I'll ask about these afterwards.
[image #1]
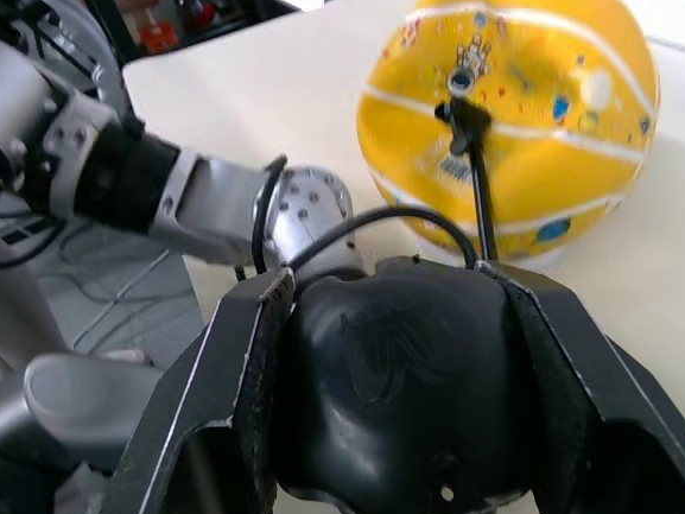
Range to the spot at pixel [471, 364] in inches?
About 2.7 inches.
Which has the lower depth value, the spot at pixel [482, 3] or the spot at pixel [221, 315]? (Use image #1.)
The spot at pixel [221, 315].
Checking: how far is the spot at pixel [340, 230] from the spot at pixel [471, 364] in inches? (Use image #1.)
About 6.2 inches.
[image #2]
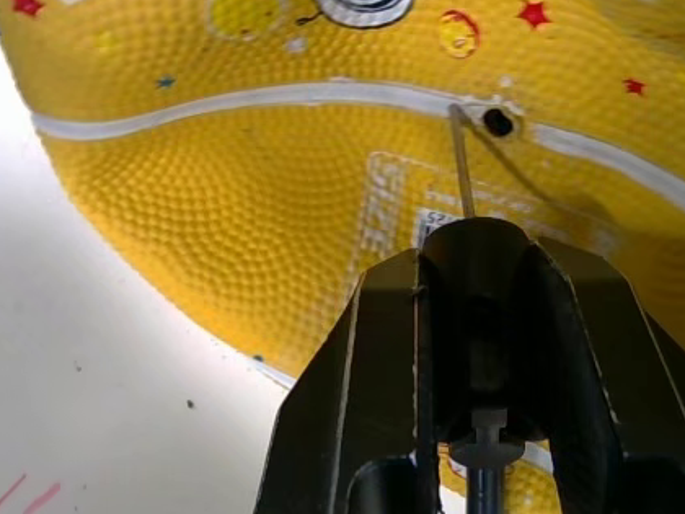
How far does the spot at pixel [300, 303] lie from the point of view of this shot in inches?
About 4.9 inches.
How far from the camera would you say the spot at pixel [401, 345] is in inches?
About 2.8 inches.
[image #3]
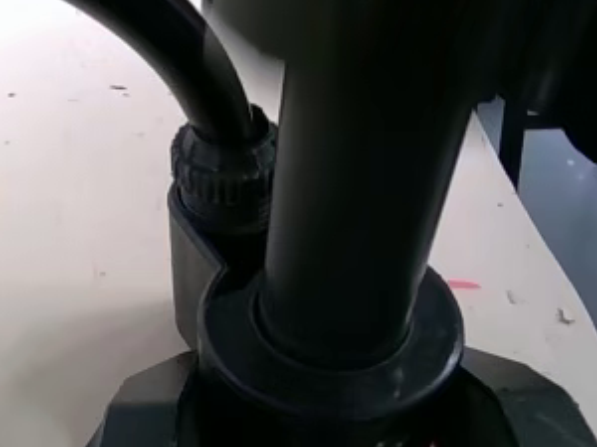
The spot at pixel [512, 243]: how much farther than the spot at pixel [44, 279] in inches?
About 0.9 inches.
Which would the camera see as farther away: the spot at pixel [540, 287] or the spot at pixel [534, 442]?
The spot at pixel [540, 287].
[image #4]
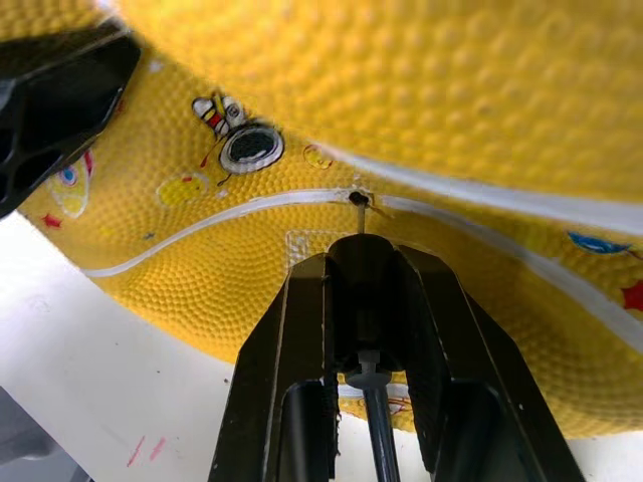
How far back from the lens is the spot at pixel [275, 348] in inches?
About 2.5 inches.
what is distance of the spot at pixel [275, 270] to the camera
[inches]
About 4.7 inches.
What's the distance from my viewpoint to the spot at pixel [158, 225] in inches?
About 4.3 inches.
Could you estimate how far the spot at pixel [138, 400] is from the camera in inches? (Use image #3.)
About 3.0 inches.
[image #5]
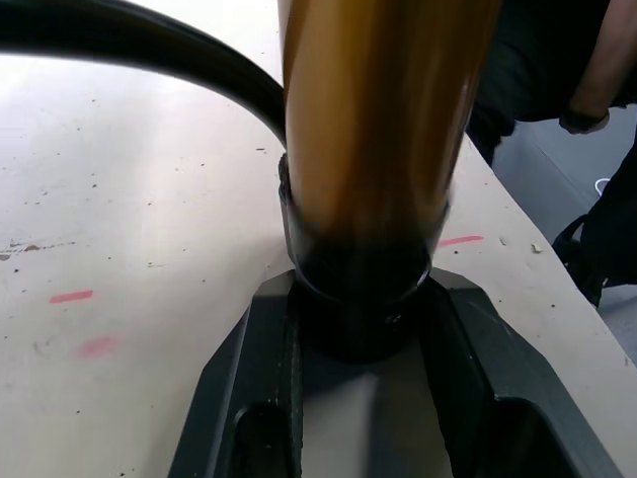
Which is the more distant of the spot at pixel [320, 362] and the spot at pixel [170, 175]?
The spot at pixel [170, 175].
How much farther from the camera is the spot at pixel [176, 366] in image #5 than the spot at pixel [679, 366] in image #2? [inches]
0.9 inches.
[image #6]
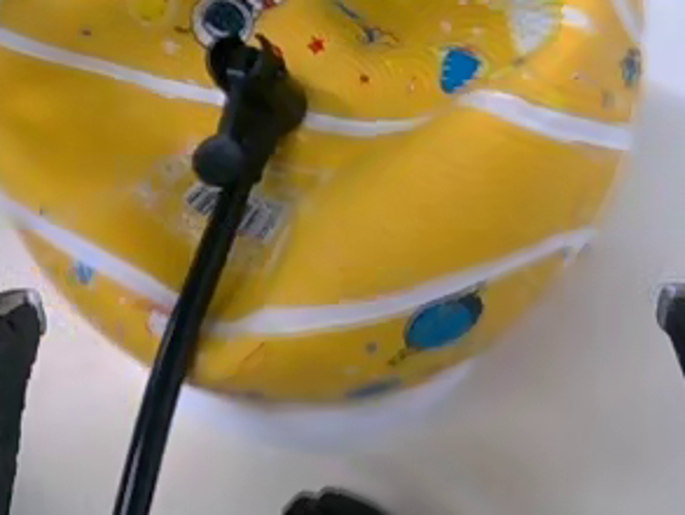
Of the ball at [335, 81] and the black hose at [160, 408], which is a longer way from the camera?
The ball.
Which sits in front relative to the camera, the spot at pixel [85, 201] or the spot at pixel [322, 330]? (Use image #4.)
The spot at pixel [322, 330].
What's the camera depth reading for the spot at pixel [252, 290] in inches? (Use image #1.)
About 3.1 inches.
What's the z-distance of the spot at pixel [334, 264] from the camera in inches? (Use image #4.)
About 3.6 inches.
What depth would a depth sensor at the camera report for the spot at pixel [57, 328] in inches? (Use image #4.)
About 9.6 inches.
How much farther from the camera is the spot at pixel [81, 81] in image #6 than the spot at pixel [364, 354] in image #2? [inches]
6.7 inches.
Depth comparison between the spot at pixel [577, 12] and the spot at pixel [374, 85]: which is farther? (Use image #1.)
The spot at pixel [374, 85].
